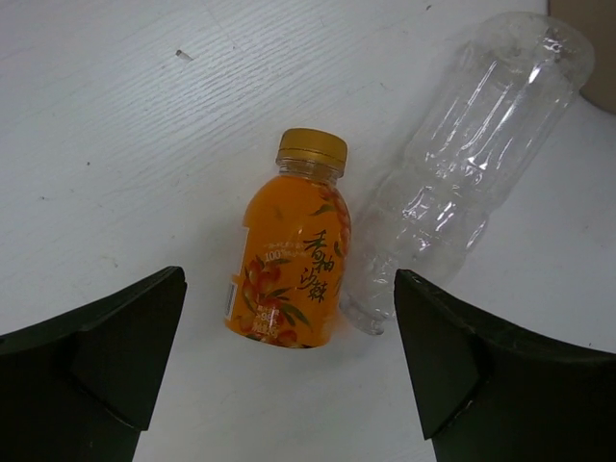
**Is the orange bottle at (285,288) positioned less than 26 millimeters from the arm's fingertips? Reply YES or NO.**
NO

